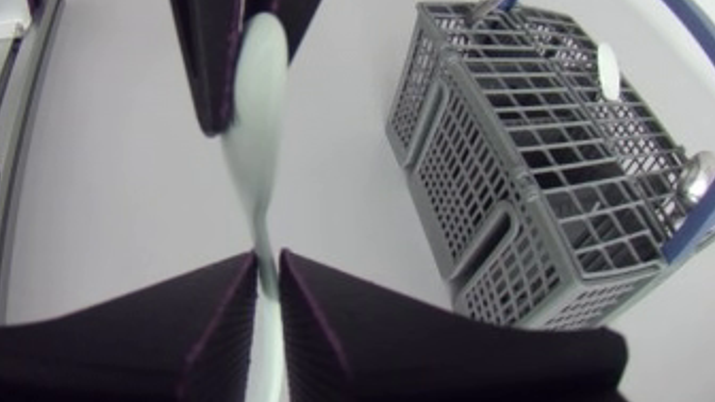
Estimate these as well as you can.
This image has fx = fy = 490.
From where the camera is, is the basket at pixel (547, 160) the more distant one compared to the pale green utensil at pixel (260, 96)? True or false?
True

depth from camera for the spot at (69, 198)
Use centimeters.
Looks like 29.7 centimeters.

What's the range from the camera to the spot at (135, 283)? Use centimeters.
It's roughly 27.6 centimeters from the lens.

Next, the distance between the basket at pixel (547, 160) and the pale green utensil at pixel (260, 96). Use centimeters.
20.1 centimeters

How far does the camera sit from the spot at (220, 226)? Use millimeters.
Approximately 315 millimeters.

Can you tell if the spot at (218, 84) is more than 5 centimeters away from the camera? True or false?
True

